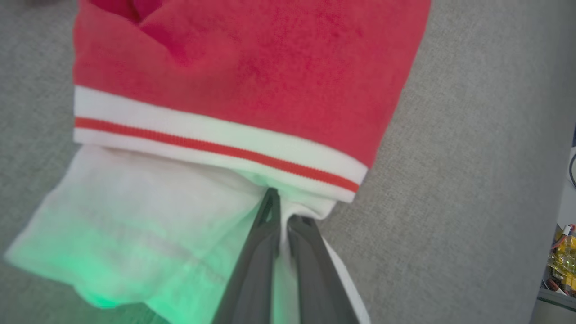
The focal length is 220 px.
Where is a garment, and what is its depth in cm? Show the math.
Pixel: (236, 93)
Edges: (74, 99), (361, 181)
Size in the image = √((361 − 74)² + (181 − 99)²) = 298 px
Physical size ≈ 11.2 cm
Depth = focal length × physical size / size in the image = 220 × 11.2 / 298 = 8.3 cm
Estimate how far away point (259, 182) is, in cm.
9.1
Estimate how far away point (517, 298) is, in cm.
12.0
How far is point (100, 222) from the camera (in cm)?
7.7
